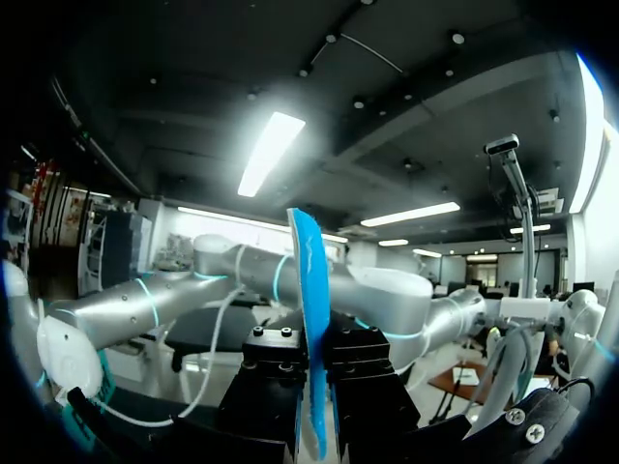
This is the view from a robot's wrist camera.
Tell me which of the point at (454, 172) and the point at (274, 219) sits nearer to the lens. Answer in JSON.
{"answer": "point at (454, 172)"}
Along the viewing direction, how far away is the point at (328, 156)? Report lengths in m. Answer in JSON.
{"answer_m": 3.19}
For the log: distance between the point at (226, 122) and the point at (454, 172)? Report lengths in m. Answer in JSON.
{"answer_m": 4.19}
